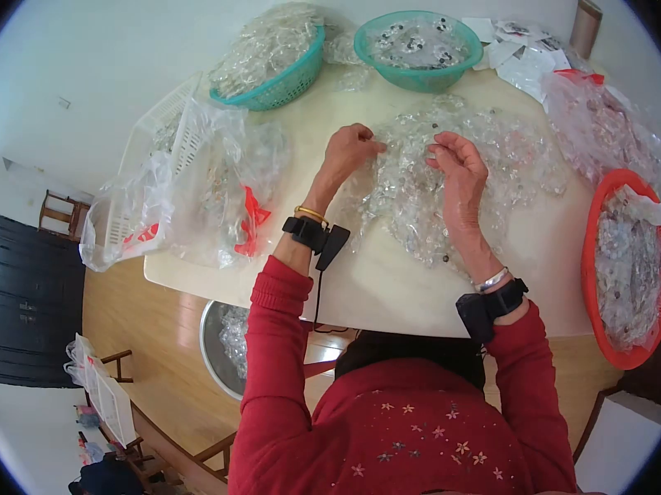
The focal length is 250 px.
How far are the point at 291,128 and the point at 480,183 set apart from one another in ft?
1.30

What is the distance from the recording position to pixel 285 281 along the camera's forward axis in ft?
1.04

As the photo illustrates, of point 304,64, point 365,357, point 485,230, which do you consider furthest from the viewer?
point 365,357

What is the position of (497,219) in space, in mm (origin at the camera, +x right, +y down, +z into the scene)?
(248, -41, 316)

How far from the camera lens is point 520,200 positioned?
30.6 cm

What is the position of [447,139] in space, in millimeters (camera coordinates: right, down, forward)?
(159, -146, 295)

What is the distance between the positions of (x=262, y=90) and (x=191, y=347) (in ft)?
5.87

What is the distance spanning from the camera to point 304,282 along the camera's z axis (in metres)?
0.34

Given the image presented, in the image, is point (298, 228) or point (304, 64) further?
point (304, 64)

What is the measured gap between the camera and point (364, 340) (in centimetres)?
58.7

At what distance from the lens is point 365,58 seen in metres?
0.35

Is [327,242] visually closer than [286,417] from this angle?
No

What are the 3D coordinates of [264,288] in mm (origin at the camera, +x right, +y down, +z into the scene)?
(-84, 52, 314)

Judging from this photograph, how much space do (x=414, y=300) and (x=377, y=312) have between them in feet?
0.19

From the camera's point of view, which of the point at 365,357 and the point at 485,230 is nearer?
the point at 485,230

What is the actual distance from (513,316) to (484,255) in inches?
3.60

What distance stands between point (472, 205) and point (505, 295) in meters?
0.12

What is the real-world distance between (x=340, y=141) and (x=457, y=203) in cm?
18.8

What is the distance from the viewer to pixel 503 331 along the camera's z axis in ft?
0.84

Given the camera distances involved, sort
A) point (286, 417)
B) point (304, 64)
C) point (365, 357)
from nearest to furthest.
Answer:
point (286, 417) < point (304, 64) < point (365, 357)

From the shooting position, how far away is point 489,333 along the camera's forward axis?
270 millimetres

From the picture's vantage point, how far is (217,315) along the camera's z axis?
2.629 ft

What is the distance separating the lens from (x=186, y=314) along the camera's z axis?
1.62m
